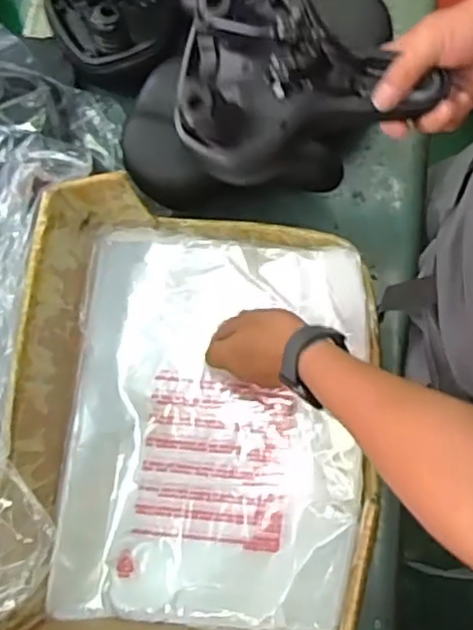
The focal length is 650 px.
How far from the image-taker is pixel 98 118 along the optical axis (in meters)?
0.813

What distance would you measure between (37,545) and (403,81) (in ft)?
1.534

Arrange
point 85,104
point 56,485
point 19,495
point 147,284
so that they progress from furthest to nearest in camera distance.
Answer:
point 85,104
point 147,284
point 56,485
point 19,495

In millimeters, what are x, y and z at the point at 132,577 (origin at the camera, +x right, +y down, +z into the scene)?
(-103, 264, 682)

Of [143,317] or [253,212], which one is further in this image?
[253,212]

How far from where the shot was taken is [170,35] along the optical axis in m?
0.810

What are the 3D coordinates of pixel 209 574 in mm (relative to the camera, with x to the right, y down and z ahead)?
(-25, 262, 675)

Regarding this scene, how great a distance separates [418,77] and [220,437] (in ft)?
1.369

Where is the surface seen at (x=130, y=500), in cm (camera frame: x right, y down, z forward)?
(-10.8, 19.2, 70.3)

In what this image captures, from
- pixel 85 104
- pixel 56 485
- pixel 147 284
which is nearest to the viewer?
pixel 56 485

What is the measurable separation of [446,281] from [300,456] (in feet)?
0.977

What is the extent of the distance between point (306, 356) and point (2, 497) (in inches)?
10.57

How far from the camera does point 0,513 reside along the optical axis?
1.736 ft

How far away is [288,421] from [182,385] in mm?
122

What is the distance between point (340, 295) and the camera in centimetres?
71.4

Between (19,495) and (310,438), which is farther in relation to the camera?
(310,438)

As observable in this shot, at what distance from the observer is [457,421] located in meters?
0.431

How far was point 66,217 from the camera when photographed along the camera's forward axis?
24.90 inches

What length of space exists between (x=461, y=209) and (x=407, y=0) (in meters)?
0.537

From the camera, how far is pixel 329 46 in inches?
21.50

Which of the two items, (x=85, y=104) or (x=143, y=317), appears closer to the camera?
(x=143, y=317)

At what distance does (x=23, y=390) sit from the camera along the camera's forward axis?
580 mm

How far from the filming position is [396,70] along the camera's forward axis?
1.689 ft
